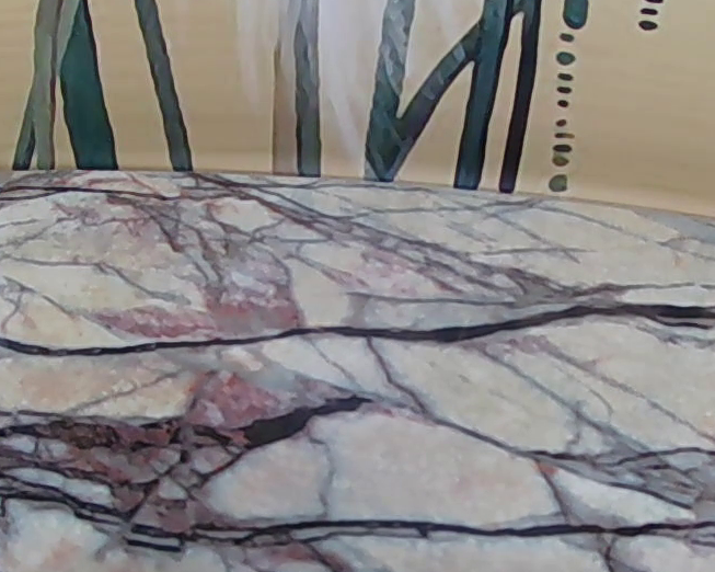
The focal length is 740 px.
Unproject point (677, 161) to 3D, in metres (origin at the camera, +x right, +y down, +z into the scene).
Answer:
(0.203, -0.084, 0.434)

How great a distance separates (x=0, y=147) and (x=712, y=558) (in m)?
0.471

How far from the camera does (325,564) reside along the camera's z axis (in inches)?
8.55

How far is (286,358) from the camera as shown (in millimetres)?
294

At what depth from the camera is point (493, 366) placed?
29.8 cm

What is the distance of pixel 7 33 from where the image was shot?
39.9cm

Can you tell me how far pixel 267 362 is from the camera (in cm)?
29.2

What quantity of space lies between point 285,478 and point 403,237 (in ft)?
0.537

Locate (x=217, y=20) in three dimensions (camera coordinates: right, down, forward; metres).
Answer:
(-0.082, -0.155, 0.398)

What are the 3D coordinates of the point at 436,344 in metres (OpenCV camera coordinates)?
(0.033, 0.024, 0.307)

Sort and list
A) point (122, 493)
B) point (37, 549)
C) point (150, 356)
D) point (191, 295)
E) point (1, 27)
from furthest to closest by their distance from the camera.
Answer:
point (1, 27) → point (191, 295) → point (150, 356) → point (122, 493) → point (37, 549)

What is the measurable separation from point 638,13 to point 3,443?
1.277 feet

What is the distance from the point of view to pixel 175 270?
340 millimetres

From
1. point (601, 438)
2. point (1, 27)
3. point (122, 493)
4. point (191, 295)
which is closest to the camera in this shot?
point (122, 493)

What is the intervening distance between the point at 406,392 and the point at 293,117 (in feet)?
0.707

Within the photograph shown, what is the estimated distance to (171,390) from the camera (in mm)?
276

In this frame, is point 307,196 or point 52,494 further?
point 307,196

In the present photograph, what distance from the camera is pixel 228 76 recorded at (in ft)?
1.374

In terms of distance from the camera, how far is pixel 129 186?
0.403 meters

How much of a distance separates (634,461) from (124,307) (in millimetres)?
224

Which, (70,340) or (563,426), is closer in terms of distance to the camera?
(563,426)

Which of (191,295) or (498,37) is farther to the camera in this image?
(498,37)

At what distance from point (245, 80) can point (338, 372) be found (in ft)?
0.696
